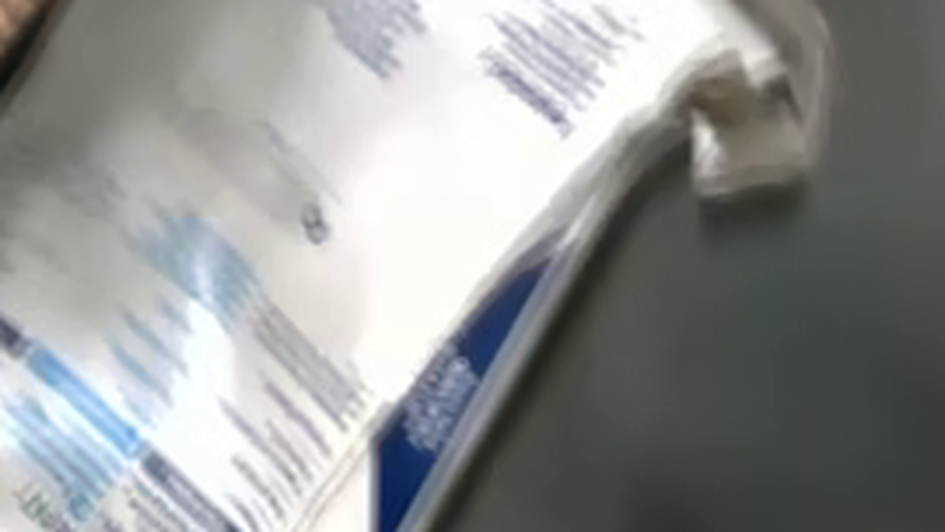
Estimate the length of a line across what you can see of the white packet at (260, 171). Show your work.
Real size ≈ 7.2 cm
Edge pixels: (63, 5), (502, 374)
Size in the image = √((502 − 63)² + (374 − 5)²) = 573 px
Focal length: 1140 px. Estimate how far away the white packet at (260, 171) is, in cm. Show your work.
Depth = focal length × real size ÷ size in the image = 1140 × 7.2 ÷ 573 = 14.3 cm
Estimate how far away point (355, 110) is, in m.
0.14
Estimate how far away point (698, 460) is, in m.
0.15
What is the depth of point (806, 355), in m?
0.14
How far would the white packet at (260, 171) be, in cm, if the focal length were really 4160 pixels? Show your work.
Depth = focal length × real size ÷ size in the image = 4160 × 7.2 ÷ 573 = 52.3 cm
